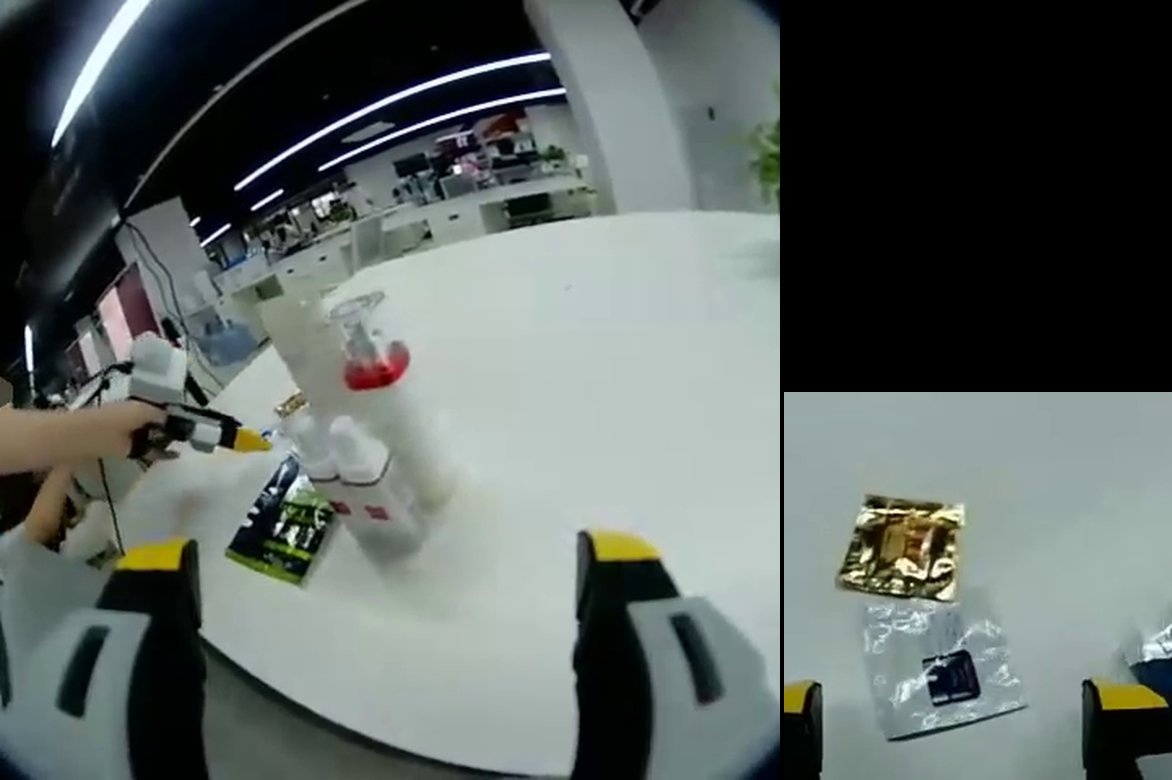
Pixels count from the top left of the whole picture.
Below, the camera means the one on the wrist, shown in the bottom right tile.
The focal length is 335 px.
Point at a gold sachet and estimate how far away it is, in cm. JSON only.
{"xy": [901, 544], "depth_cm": 18.4}
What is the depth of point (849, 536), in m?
0.19
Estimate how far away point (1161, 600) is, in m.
0.16
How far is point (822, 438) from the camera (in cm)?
25.2
